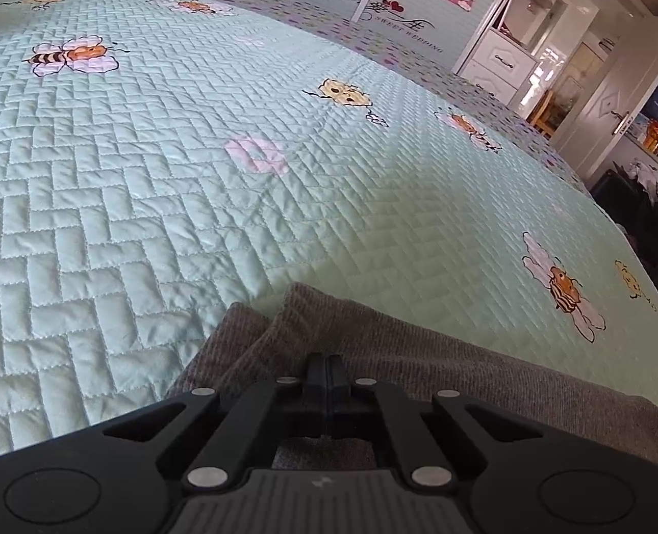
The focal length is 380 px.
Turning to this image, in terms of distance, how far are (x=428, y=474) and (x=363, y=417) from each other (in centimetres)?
3.9

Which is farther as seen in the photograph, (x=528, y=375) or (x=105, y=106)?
(x=105, y=106)

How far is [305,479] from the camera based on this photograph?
59 mm

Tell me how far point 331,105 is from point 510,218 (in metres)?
0.25

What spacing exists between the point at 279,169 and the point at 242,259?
0.10m

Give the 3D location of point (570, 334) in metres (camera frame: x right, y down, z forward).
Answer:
(0.225, 0.061, 0.299)

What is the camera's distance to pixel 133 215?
180mm

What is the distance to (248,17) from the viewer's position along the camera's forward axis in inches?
24.35

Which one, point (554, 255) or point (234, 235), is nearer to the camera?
point (234, 235)

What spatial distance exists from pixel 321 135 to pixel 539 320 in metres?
0.25

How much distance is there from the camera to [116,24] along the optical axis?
377 mm

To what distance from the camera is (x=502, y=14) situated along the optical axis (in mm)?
1751

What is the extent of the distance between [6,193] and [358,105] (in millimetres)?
402

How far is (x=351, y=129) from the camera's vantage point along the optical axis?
1.256ft

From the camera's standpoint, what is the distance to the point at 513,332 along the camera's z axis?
0.26 meters

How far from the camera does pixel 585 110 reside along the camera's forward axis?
91.76 inches

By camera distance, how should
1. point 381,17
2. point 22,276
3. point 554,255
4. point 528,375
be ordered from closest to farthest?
point 22,276
point 528,375
point 554,255
point 381,17

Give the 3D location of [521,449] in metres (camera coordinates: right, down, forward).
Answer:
(0.039, 0.037, 0.064)

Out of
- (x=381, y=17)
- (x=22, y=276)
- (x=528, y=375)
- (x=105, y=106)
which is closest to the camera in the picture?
(x=22, y=276)

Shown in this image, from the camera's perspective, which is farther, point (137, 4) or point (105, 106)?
point (137, 4)

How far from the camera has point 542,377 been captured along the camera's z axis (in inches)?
7.24

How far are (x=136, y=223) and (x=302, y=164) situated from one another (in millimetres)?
142

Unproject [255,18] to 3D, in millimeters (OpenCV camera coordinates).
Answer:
(-146, -503, 639)
